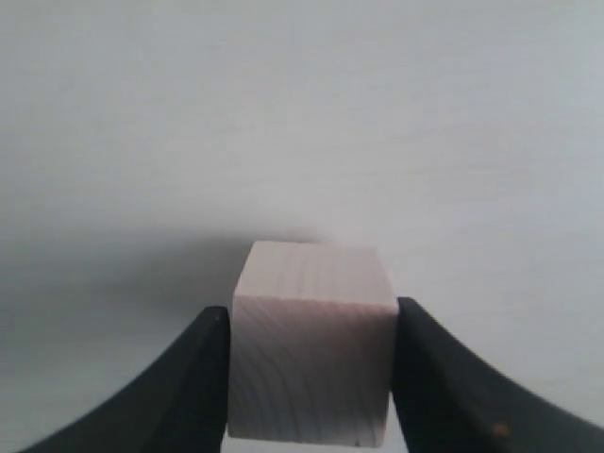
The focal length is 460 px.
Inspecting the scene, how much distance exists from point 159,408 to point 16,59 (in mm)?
127

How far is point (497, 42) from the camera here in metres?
0.14

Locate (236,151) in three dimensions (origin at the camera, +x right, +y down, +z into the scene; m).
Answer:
(-0.021, -0.019, 0.154)

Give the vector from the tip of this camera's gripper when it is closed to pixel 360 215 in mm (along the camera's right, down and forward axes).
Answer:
(19, -31, 38)

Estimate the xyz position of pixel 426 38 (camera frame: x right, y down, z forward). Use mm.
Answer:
(39, -52, 144)

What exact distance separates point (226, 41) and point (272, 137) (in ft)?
0.11

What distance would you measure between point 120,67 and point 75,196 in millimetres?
46

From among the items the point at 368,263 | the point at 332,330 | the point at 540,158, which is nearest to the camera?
the point at 332,330

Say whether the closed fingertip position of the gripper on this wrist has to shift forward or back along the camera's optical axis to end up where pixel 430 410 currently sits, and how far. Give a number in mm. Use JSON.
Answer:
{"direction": "back", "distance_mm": 32}

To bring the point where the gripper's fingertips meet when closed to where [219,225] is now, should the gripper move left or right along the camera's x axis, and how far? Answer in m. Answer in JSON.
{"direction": "left", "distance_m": 0.030}

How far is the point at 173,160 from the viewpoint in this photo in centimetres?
15.5

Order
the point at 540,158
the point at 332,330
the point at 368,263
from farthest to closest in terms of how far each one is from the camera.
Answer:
the point at 540,158
the point at 368,263
the point at 332,330

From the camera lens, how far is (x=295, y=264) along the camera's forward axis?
4.84 inches

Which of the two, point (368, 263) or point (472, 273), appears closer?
point (368, 263)

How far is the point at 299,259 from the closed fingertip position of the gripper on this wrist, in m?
0.02

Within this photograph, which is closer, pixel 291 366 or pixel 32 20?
pixel 291 366

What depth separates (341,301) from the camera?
0.10 m

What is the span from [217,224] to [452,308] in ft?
0.29

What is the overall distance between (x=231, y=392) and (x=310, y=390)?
0.058 feet

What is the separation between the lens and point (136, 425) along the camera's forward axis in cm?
6.9

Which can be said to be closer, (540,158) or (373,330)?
(373,330)

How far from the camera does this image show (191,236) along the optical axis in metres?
0.16

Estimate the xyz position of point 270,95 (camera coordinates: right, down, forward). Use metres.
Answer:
(-0.010, -0.036, 0.149)

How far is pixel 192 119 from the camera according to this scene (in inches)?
5.97

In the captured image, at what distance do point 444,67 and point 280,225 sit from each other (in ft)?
0.24

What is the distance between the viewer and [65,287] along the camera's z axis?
0.17 metres

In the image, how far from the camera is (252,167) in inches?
6.11
